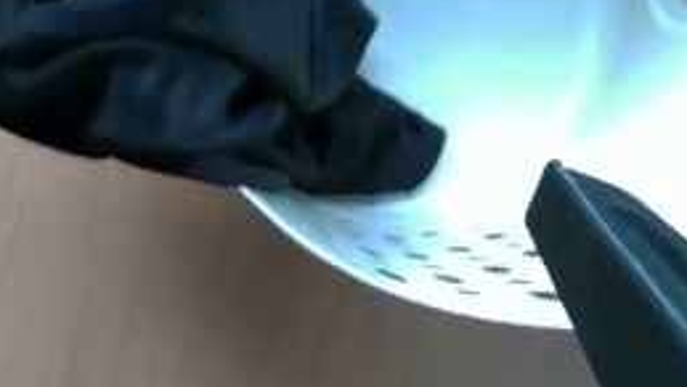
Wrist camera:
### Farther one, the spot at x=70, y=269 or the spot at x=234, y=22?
spot at x=70, y=269

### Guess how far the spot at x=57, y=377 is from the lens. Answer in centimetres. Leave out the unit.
61.8

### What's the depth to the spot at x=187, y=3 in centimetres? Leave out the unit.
32.8

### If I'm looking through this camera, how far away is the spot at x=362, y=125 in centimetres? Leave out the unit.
59.9

